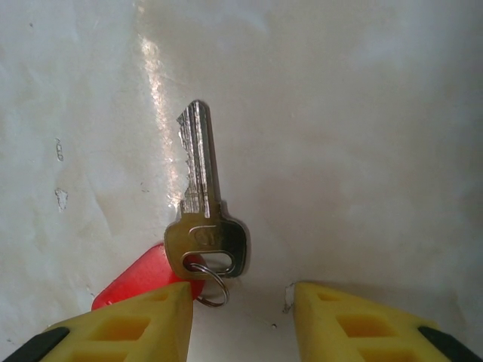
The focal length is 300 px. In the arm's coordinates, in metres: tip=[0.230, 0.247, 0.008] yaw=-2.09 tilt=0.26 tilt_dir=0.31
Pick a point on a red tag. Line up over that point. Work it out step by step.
Red tag: pixel (149, 273)
Spot straight below the gripper: (244, 292)
Error right in the image: about -0.031 m
Error up in the image: about 0.005 m
Image right, in the arm's axes = (cos(yaw), sin(yaw)) = (cos(-2.09), sin(-2.09)) = (-0.496, -0.868)
Image up, in the arm's axes = (-sin(yaw), cos(yaw)) = (0.868, -0.496)
Move = error right * image right + error up * image up = -0.031 * (-0.496, -0.868) + 0.005 * (0.868, -0.496) = (0.020, 0.024) m
New position = tip + move = (0.230, 0.247) + (0.020, 0.024) = (0.250, 0.271) m
Distance to move = sqrt(0.020^2 + 0.024^2) = 0.031 m
Already lined up (within 0.02 m)? 0.031 >= 0.02, so no
